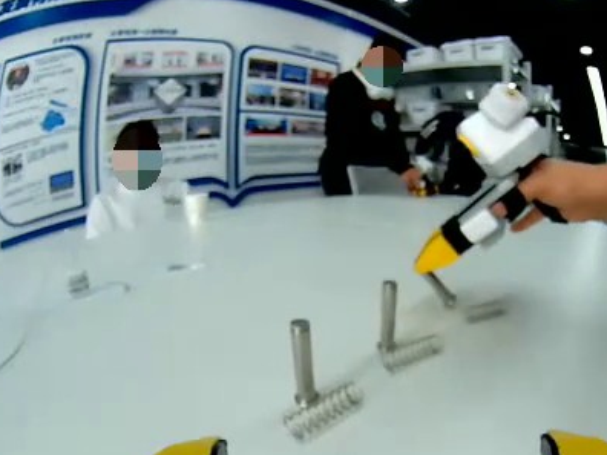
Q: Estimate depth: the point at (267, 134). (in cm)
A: 246.8 cm.
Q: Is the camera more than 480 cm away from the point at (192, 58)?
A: Nope.
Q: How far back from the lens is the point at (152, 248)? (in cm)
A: 63.8 cm.
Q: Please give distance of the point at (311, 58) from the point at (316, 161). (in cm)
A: 92.0 cm.
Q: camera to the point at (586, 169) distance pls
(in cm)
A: 20.7 cm.
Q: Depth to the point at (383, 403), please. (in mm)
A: 180 mm.
